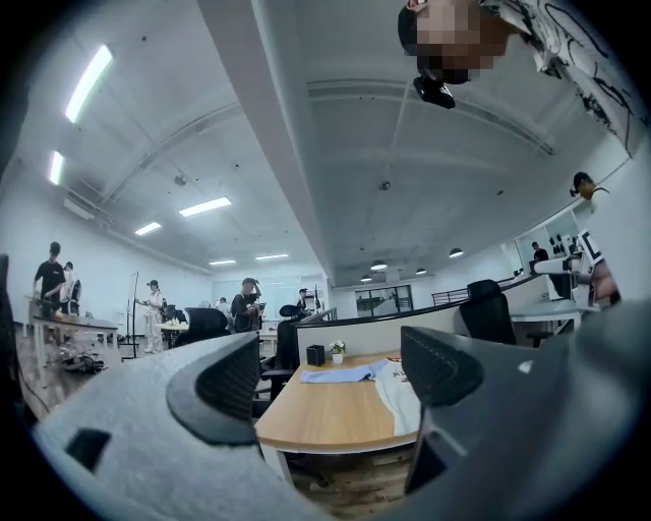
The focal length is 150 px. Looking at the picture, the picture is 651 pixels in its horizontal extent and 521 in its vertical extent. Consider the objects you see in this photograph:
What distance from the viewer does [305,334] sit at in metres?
1.076

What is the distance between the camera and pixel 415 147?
7.491 feet

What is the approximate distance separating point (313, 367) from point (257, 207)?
3830 millimetres

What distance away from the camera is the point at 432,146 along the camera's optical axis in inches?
86.91

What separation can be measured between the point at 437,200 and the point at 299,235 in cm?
447.3

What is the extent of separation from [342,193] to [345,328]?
312.3 cm

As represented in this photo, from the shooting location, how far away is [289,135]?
80.9 centimetres

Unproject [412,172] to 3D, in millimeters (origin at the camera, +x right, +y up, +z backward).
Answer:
(1777, 1851, -2867)

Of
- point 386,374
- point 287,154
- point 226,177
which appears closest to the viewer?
point 386,374

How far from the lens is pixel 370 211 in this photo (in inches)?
163.38

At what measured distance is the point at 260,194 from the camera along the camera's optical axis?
3220 mm

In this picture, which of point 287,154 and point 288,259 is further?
point 288,259

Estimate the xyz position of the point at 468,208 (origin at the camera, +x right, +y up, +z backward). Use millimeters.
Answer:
(4481, 1606, -3880)

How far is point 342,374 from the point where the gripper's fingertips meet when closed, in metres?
0.819

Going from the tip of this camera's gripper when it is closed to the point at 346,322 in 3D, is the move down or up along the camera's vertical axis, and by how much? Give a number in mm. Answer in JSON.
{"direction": "down", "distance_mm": 438}

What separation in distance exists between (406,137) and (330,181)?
1.703 meters

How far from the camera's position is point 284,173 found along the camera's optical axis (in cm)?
110.9

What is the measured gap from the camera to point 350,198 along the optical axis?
3628 mm

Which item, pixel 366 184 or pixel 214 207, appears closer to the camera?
pixel 214 207

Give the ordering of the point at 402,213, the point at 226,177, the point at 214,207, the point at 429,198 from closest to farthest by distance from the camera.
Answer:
the point at 214,207
the point at 226,177
the point at 429,198
the point at 402,213

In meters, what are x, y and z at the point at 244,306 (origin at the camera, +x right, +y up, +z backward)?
(-1.372, -0.791, -2.198)

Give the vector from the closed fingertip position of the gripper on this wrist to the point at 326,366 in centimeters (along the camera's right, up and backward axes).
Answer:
(-3.8, -63.5, -73.4)

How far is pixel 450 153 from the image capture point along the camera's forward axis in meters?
2.274

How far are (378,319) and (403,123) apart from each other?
9.419ft

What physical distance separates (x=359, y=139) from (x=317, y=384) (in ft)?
10.139

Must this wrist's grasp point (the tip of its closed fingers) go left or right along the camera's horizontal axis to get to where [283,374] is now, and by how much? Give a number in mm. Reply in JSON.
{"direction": "left", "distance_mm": 339}
